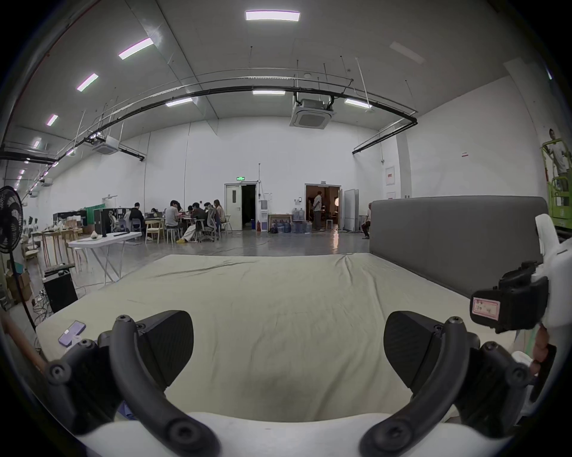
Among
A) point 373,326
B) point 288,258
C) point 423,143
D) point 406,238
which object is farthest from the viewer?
point 423,143

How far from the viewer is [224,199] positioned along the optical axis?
6.87 meters

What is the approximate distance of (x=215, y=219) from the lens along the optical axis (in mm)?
4926

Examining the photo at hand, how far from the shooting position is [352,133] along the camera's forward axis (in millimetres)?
7085

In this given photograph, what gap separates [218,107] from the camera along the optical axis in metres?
5.48

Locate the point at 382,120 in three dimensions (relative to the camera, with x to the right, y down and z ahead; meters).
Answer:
(4.444, -5.069, 5.988)

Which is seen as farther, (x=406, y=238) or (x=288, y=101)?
(x=288, y=101)

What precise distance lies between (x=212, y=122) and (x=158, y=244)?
5230mm

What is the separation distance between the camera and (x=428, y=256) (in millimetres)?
781

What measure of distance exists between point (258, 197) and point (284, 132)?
10.376ft

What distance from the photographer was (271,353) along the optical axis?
1.320 feet

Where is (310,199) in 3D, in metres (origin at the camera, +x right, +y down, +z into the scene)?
(1.122, -1.383, 7.689)

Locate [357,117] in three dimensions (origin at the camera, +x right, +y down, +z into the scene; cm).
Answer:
(329.4, -511.8, 626.5)

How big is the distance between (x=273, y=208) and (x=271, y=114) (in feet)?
14.20

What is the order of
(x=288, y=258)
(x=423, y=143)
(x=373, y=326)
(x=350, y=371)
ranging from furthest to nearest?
1. (x=423, y=143)
2. (x=288, y=258)
3. (x=373, y=326)
4. (x=350, y=371)

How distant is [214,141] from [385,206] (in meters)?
7.58

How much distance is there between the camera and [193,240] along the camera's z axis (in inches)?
180.24

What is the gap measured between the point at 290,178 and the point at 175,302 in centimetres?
696.9

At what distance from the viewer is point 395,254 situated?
111.6 centimetres

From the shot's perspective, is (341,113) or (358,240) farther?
(341,113)

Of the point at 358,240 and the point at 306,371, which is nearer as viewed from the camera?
the point at 306,371

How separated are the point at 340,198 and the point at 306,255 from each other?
15.639 feet

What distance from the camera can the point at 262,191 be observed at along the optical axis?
7.01 metres
